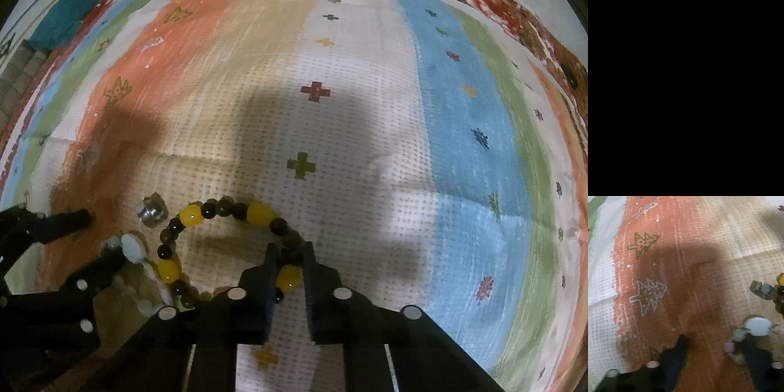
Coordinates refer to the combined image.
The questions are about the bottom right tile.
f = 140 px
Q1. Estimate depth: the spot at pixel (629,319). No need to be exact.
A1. 13 centimeters.

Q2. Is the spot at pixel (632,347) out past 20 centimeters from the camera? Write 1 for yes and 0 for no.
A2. 0

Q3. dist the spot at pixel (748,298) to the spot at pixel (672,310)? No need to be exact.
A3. 7 centimeters.

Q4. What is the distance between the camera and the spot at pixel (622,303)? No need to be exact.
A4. 13 centimeters.

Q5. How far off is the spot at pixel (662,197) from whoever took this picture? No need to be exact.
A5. 18 centimeters.

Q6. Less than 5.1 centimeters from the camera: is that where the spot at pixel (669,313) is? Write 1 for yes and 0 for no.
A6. 0

